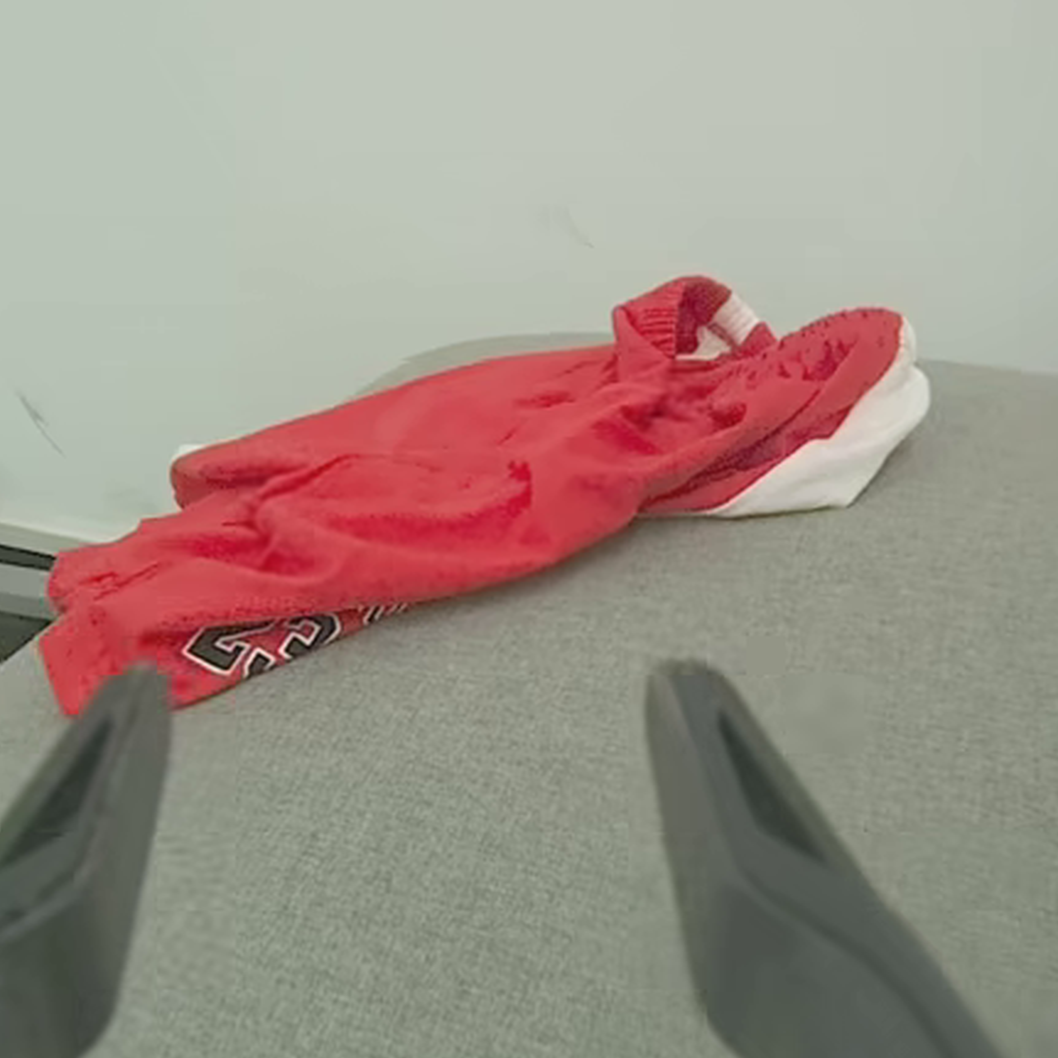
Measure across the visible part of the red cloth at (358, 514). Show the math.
Physical size ≈ 29.9 cm
Edge pixels: (48, 631), (894, 313)
Apparent size = √((894 - 48)² + (631 - 313)²) = 904 px
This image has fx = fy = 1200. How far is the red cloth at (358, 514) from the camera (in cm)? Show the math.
Depth = focal length · physical size / apparent size = 1200 · 29.9 / 904 = 39.7 cm
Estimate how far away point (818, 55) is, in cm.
62.2
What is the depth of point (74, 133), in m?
0.819
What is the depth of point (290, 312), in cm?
81.9
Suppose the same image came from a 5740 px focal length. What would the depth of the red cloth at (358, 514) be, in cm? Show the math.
Depth = focal length · physical size / apparent size = 5740 · 29.9 / 904 = 189.9 cm
